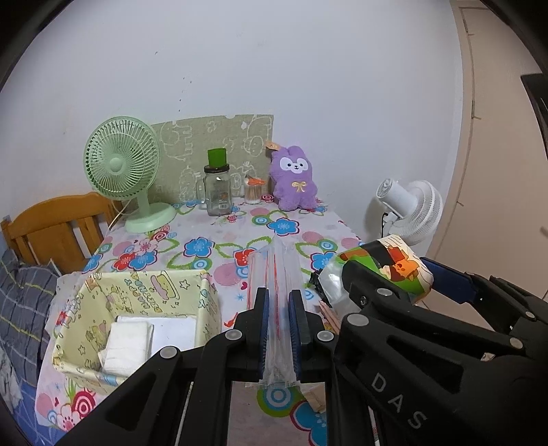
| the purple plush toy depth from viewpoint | 23.7 inches. |
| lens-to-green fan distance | 13.6 inches. |
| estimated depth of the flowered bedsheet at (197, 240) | 18.8 inches. |
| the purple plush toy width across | 4.6 inches. |
